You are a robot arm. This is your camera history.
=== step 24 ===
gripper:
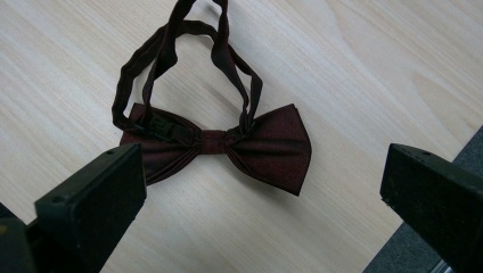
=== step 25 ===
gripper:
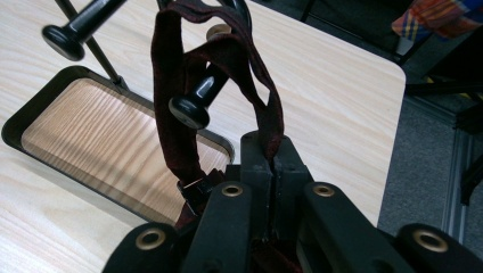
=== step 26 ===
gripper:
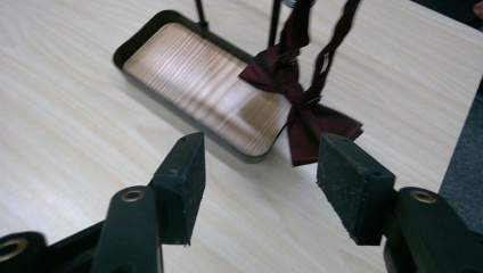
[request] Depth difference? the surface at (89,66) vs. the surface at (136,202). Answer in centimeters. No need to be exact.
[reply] 23 centimeters.
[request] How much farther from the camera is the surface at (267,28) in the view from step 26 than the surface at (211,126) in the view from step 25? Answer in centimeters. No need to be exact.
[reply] 4 centimeters.
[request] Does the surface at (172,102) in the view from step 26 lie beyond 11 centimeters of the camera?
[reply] Yes.
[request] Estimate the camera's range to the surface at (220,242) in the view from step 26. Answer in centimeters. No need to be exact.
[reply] 23 centimeters.
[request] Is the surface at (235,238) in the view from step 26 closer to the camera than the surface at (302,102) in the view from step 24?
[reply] No.
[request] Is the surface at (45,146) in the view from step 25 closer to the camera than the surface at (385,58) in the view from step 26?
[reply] Yes.
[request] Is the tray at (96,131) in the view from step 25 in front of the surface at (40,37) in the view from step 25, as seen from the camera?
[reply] Yes.
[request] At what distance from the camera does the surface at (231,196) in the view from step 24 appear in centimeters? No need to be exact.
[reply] 17 centimeters.
